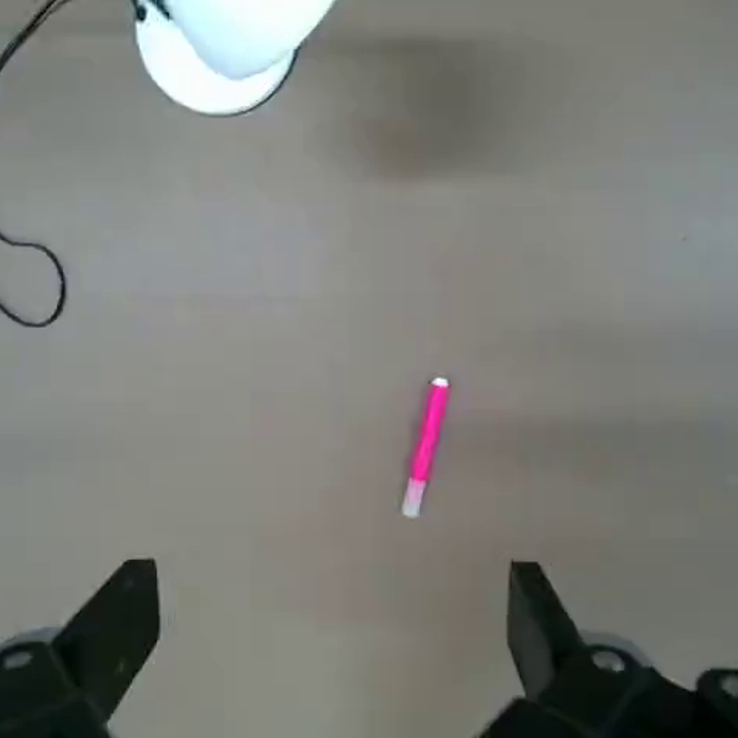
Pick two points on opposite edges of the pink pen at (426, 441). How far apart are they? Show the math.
True size ≈ 13.6 cm
Edges: (408, 517), (442, 377)
Apparent size = √((442 - 408)² + (517 - 377)²) = 144 px
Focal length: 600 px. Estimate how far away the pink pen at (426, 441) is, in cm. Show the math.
Distance from the camera = focal length × true size / apparent size = 600 × 13.6 / 144 = 56.7 cm
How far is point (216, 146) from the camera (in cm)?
52.9
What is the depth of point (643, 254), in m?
0.520
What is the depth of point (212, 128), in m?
0.527
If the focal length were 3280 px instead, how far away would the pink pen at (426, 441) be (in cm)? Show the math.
Distance from the camera = focal length × true size / apparent size = 3280 × 13.6 / 144 = 309.8 cm
